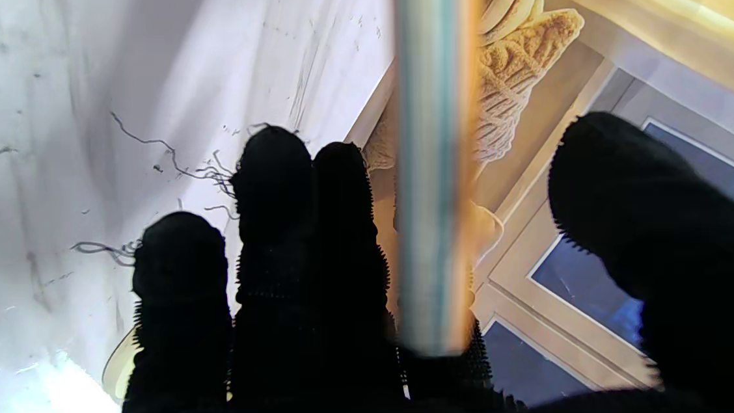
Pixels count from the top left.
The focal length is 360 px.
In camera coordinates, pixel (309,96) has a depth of 0.26 m.
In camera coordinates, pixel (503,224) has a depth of 0.44 m.
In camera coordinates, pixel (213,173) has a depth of 0.21 m.
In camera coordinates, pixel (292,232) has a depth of 0.08 m.
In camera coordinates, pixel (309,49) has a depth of 0.22 m.
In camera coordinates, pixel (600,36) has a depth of 0.40 m.
